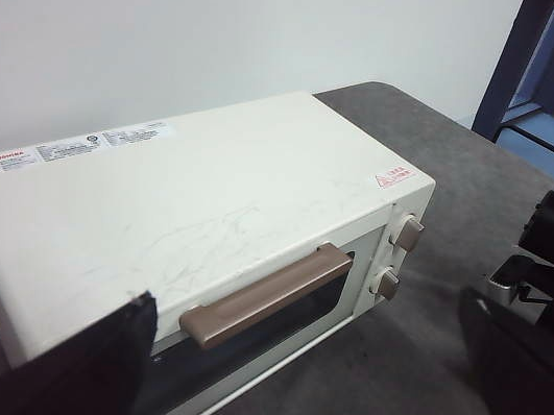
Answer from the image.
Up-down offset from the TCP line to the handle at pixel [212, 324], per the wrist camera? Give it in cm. 11.3 centimetres down
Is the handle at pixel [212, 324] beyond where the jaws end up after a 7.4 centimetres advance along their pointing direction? yes
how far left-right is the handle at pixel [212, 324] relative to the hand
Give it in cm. 6.2 centimetres left
